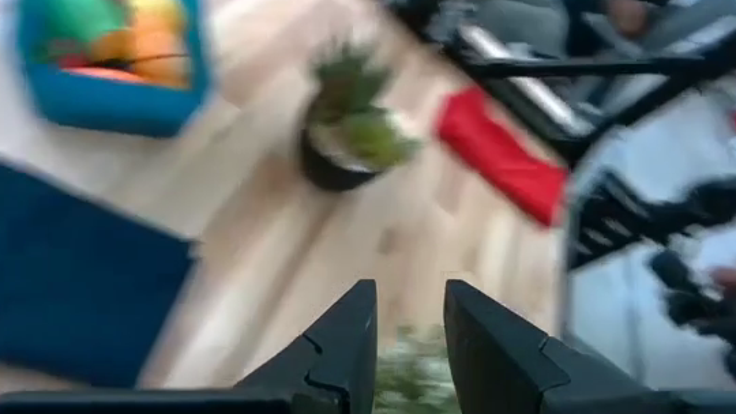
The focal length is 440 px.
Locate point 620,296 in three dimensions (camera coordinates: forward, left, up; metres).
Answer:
(2.564, -1.509, -0.533)

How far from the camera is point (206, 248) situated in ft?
1.149

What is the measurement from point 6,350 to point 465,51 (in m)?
0.684

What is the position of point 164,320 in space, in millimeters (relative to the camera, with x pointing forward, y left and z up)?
(293, 136, -76)

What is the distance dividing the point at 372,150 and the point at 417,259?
5.33 inches

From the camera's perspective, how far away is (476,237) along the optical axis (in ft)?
1.791

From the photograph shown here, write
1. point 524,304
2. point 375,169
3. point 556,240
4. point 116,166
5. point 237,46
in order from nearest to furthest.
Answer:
1. point 116,166
2. point 375,169
3. point 237,46
4. point 524,304
5. point 556,240

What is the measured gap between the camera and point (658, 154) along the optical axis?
374.3 centimetres

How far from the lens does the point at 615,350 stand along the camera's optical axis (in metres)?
2.246

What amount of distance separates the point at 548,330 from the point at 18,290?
51.8cm

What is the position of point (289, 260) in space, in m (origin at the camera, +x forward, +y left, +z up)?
(0.386, 0.068, -0.047)

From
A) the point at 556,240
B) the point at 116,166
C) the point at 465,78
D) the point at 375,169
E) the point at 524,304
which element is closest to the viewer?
the point at 116,166

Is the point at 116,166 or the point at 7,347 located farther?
the point at 116,166

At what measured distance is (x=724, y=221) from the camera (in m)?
0.769

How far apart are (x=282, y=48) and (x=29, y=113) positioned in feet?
0.889

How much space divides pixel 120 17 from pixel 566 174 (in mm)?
645

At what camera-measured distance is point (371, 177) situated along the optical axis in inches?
16.51

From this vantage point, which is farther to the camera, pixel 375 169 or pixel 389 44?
pixel 389 44

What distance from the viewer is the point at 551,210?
2.107 feet

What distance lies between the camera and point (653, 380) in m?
2.302

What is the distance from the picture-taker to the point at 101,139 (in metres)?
0.350

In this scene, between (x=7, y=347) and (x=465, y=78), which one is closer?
(x=7, y=347)

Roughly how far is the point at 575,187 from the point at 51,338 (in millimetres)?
715
